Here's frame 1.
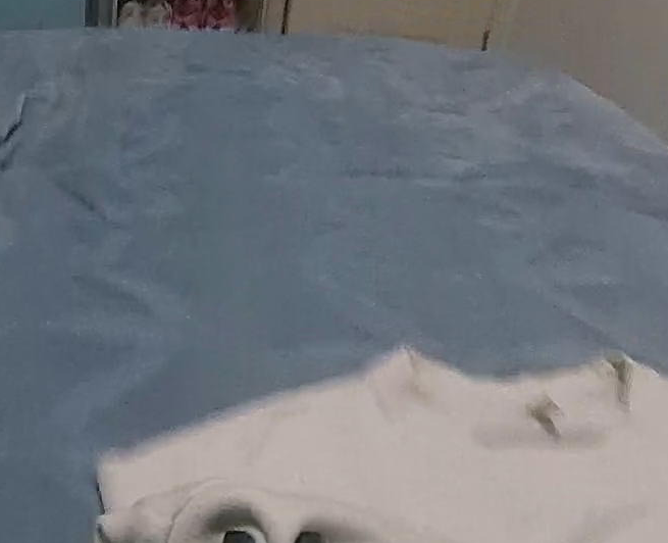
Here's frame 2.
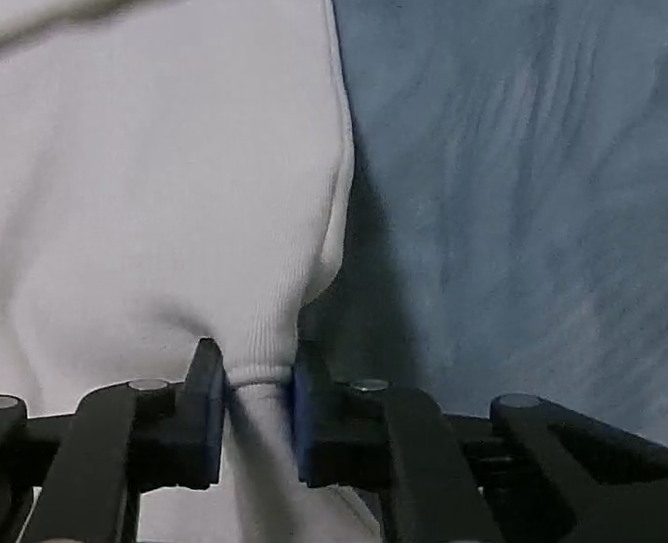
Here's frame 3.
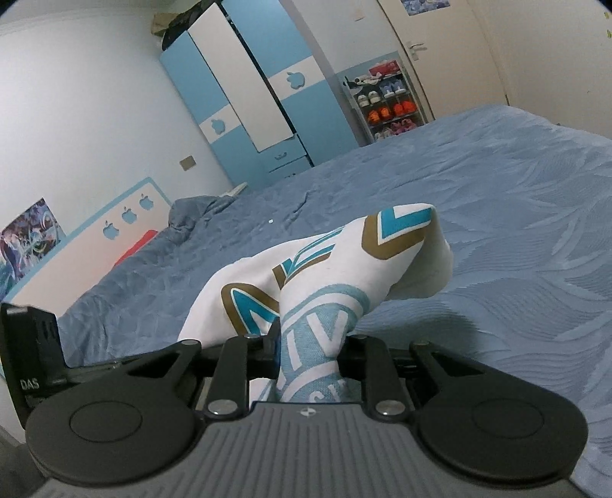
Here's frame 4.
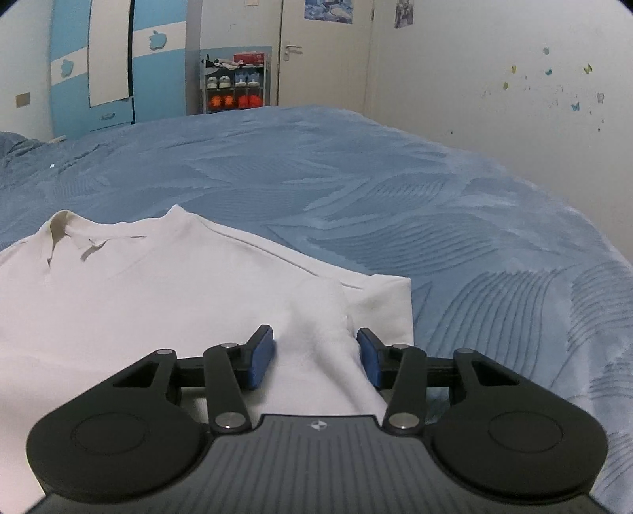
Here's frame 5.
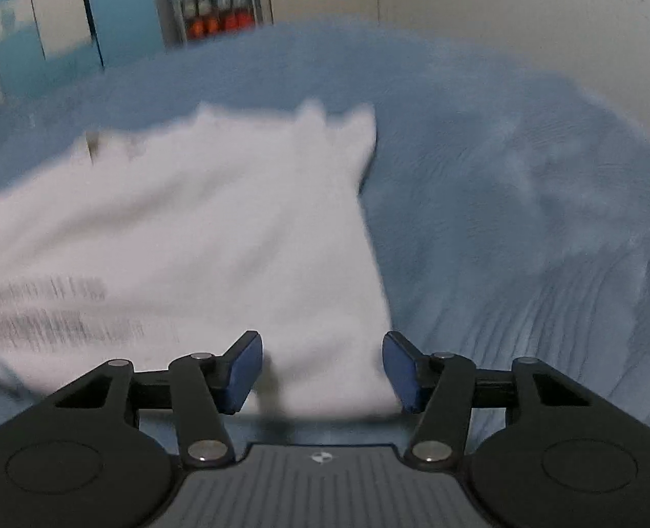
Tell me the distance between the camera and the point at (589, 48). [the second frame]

Close to 27.0 cm.

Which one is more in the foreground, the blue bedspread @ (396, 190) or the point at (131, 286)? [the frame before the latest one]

That's the point at (131, 286).

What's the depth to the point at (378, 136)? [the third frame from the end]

The camera is 219.3 cm from the point at (378, 136).

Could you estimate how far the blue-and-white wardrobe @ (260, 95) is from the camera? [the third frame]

Approximately 197.3 cm.

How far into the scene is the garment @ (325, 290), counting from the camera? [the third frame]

Around 11.2 cm.

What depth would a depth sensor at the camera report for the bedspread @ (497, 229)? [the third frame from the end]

Depth: 34.5 cm.

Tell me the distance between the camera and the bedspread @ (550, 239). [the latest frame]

Approximately 21.3 cm.

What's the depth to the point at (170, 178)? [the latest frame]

About 27.1 cm.

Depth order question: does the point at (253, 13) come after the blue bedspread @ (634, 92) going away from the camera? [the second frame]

yes

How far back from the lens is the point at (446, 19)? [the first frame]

I'd say 266.8 cm.

